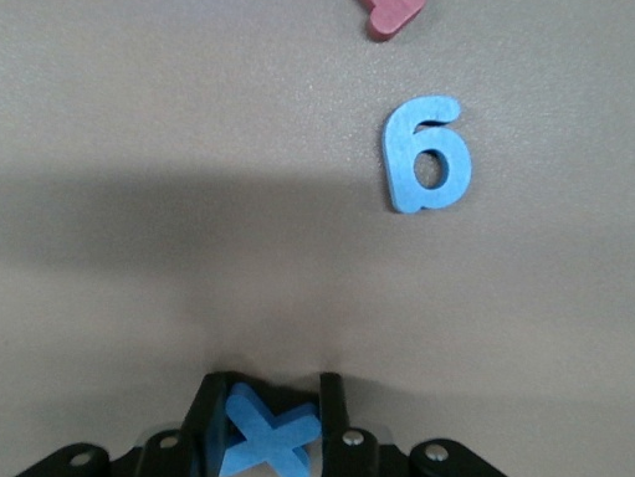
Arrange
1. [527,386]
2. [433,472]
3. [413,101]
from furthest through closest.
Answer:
[527,386]
[413,101]
[433,472]

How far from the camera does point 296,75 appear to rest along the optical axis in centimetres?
14.1

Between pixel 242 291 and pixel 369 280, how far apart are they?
40 mm

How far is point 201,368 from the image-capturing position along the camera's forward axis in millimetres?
154

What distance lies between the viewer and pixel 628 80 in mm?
143

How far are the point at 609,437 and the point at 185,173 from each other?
16.0 cm

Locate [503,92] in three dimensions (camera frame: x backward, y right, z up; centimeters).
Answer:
(-14.3, 5.5, 4.4)

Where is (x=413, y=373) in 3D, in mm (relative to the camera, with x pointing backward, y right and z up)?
(-155, 30, -43)

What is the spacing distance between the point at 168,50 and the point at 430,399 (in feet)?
0.45

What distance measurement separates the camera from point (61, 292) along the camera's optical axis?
0.15 metres

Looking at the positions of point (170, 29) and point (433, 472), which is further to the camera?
point (170, 29)

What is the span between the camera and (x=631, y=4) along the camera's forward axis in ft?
0.46

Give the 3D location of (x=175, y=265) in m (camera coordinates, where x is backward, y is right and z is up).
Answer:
(-0.149, -0.044, -0.008)

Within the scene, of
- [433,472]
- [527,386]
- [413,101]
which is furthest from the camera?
[527,386]

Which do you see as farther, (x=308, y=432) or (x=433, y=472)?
(x=308, y=432)

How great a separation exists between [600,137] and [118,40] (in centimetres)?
14.7

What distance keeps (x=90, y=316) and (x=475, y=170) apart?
0.13 m

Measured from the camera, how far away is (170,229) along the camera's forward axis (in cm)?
14.8

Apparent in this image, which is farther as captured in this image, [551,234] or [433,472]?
[551,234]

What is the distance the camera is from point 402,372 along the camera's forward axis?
15.5cm

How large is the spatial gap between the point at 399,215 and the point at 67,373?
0.386 feet

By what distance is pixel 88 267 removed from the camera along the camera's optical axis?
14.9 centimetres

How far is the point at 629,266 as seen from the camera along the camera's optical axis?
5.94 inches
